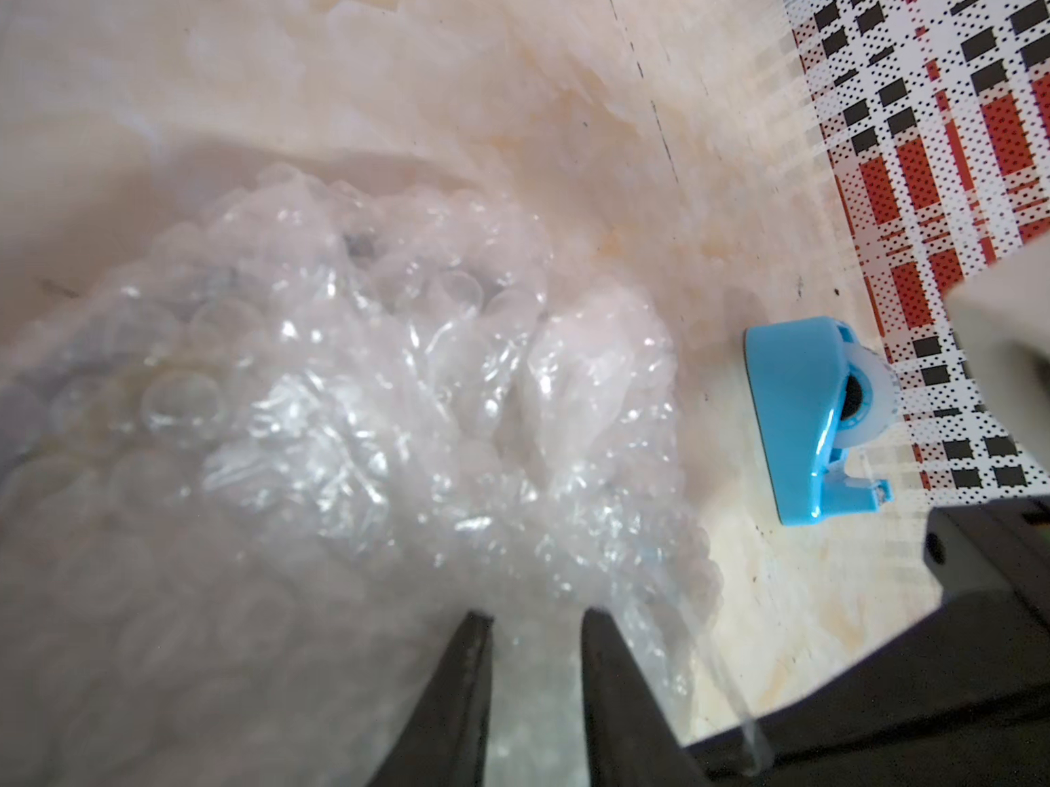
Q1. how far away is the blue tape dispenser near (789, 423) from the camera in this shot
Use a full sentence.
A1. The blue tape dispenser near (789, 423) lies at roughly 23.2 centimeters from the camera.

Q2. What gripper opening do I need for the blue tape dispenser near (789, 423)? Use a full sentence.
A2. A grasp on the blue tape dispenser near (789, 423) requires a jaw opening of about 7.9 centimeters.

